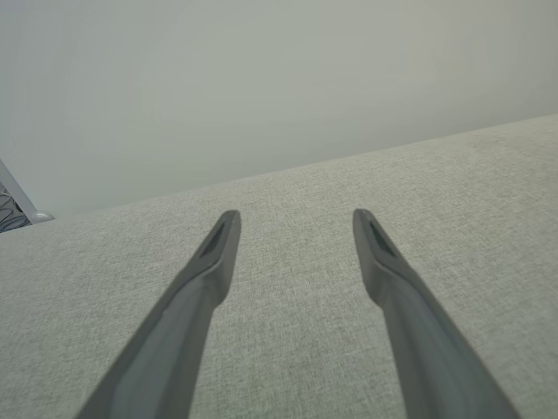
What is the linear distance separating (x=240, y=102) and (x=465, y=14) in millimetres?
392

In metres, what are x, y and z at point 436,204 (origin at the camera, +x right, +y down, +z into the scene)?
(0.122, -0.004, 0.215)

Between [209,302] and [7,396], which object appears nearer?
[209,302]

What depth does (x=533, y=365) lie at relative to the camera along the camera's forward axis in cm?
11.6

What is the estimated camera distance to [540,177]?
226 millimetres

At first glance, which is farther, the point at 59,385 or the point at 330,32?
the point at 330,32

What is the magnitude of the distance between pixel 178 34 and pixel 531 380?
1.680 ft

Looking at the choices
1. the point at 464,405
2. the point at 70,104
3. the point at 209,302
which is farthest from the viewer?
the point at 70,104

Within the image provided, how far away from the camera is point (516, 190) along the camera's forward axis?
0.216 m

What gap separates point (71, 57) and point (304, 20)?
0.355m

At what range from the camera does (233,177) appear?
1.823 ft

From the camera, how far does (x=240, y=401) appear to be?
4.89 inches

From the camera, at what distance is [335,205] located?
0.770 ft

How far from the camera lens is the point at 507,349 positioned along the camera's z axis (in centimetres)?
12.3

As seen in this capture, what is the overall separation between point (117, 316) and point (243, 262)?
8.2 centimetres

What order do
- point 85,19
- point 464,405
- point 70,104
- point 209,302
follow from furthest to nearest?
point 70,104, point 85,19, point 209,302, point 464,405

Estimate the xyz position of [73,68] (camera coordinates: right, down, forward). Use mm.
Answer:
(-314, -216, 422)

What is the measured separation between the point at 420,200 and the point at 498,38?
45.2 centimetres

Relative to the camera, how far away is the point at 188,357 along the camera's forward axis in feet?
0.215

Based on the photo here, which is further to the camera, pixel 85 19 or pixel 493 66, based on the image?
pixel 493 66

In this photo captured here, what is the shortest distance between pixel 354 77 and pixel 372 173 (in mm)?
273

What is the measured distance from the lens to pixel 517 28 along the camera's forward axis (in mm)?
445

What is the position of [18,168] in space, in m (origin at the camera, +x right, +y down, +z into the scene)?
(-0.477, -0.075, 0.509)
